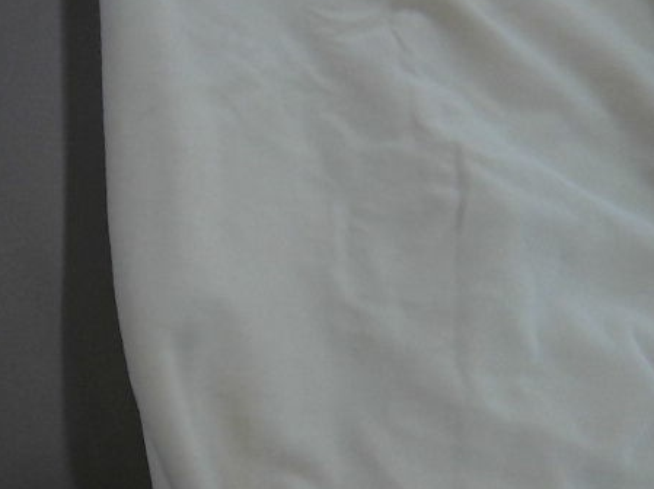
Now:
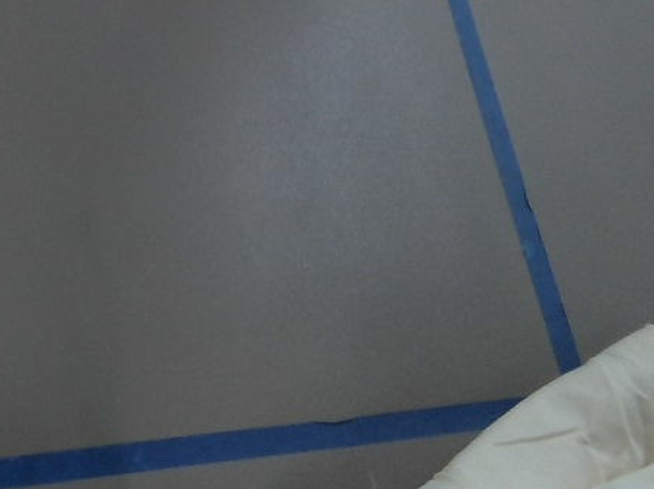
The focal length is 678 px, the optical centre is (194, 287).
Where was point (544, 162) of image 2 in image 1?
out of view
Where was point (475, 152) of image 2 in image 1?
out of view
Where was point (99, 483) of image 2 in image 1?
out of view
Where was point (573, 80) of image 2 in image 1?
out of view
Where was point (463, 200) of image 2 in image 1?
out of view
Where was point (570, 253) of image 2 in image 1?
out of view
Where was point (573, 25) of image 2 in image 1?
out of view
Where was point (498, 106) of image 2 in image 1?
out of view
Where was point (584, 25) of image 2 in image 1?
out of view
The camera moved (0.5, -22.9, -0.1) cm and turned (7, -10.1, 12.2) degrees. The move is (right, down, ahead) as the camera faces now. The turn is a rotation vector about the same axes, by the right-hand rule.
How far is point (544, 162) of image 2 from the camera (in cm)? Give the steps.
In image 1: out of view, so can't triangulate
Depth ≈ 28.6 cm
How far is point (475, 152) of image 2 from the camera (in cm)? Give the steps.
In image 1: out of view, so can't triangulate
Depth ≈ 28.4 cm
